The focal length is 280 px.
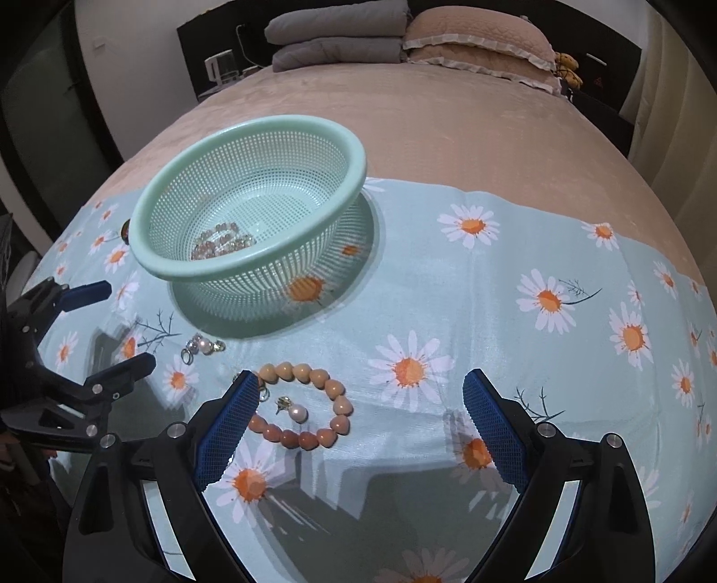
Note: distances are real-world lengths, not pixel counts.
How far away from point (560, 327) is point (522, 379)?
58 mm

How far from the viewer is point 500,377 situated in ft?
0.53

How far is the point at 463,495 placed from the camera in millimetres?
127

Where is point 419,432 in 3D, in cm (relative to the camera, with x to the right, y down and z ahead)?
(3.8, 8.2, 15.2)

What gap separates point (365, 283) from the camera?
21.2 centimetres

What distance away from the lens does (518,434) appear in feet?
0.22

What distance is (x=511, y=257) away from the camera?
8.20 inches

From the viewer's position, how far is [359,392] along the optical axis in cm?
16.9

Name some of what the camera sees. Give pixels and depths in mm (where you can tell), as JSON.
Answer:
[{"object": "orange bead bracelet", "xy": [309, 406]}, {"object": "blue daisy cloth", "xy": [493, 278], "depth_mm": 199}, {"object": "mint mesh basket", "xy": [179, 265]}]

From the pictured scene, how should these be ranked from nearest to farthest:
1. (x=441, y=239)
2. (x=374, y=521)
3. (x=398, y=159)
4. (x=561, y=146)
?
1. (x=374, y=521)
2. (x=441, y=239)
3. (x=398, y=159)
4. (x=561, y=146)

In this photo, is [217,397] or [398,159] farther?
[398,159]

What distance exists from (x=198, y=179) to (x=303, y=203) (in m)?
0.12

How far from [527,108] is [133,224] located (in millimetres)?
802

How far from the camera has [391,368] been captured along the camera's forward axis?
17.4cm

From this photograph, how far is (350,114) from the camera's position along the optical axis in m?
0.41

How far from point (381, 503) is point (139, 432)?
0.629 ft

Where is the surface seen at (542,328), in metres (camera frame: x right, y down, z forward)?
(0.138, 0.023, 0.172)

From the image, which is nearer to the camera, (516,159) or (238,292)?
(238,292)
